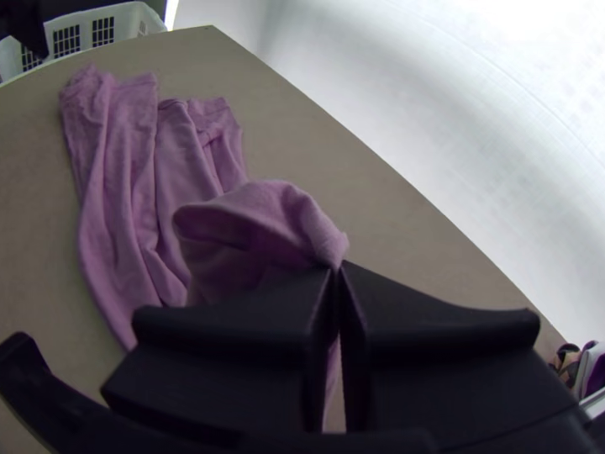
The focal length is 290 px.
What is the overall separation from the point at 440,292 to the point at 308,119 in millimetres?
293

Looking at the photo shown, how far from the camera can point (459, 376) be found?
3.5 cm

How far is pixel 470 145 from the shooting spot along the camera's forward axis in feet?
1.168

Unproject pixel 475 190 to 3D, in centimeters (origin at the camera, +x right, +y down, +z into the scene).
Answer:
(26.3, -5.1, 38.4)

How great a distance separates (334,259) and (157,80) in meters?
0.434

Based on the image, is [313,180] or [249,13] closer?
[313,180]

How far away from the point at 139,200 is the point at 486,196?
0.454 m

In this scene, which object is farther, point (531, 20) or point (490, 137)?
point (490, 137)

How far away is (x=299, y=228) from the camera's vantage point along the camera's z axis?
0.102 metres

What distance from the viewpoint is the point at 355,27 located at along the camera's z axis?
38.5cm

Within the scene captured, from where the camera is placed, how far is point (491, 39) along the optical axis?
0.832 feet

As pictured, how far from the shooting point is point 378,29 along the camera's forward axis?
0.360 metres

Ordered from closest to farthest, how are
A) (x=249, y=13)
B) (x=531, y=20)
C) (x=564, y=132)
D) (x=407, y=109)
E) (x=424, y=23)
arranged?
(x=531, y=20), (x=564, y=132), (x=424, y=23), (x=407, y=109), (x=249, y=13)

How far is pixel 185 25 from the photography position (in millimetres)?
717

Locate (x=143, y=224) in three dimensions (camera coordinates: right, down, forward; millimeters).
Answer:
(-144, 1, 233)

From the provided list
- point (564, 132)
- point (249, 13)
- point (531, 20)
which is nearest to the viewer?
point (531, 20)

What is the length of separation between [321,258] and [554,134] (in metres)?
0.381

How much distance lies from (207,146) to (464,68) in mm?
350

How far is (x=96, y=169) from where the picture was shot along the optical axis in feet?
0.742

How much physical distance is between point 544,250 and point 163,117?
0.580m

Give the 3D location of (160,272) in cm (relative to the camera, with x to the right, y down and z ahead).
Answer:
(-11.3, 3.9, 20.9)

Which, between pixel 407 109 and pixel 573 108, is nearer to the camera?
pixel 573 108

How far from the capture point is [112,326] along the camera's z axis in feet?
0.595
